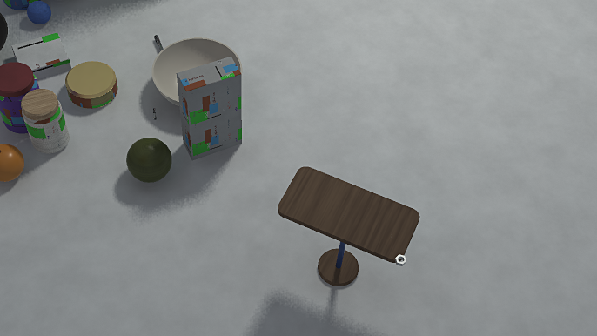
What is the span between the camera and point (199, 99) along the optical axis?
1.234 m

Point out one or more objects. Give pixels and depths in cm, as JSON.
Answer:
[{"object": "ball", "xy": [149, 159], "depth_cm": 126.5}, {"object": "jar", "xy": [12, 92], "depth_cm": 127.5}]

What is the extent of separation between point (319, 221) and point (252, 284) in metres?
0.185

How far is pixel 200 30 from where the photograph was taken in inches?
59.96

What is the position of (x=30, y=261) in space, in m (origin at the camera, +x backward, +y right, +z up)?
(-1.224, -0.400, -0.140)

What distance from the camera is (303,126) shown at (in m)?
1.402

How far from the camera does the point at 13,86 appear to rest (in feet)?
4.199

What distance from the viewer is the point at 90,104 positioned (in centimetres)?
138.7

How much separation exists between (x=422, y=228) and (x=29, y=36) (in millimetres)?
791

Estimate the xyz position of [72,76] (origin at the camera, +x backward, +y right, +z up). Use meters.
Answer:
(-1.394, -0.385, 0.157)

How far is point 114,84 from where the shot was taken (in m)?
1.394

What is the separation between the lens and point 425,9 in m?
1.590

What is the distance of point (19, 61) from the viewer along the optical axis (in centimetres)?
141.6
